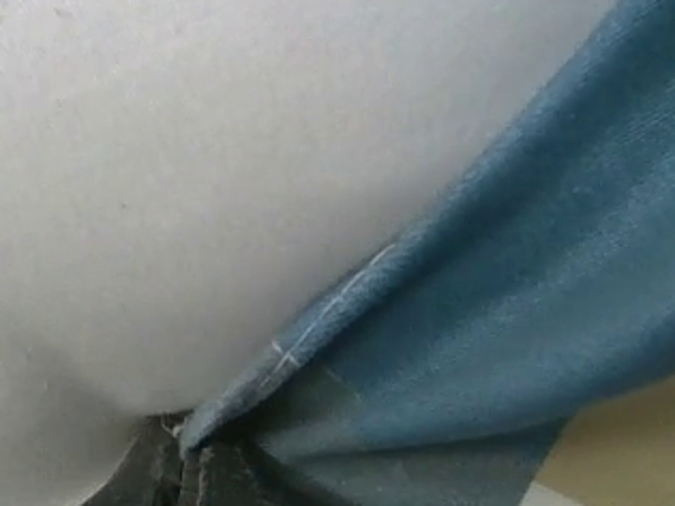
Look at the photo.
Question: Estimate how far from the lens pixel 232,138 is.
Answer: About 14 cm.

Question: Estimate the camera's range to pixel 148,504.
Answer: About 10 cm.

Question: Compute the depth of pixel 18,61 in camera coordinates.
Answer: About 13 cm.

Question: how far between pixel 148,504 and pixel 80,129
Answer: About 6 cm.

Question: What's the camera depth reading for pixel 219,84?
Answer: About 13 cm.

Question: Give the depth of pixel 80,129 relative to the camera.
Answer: About 14 cm.

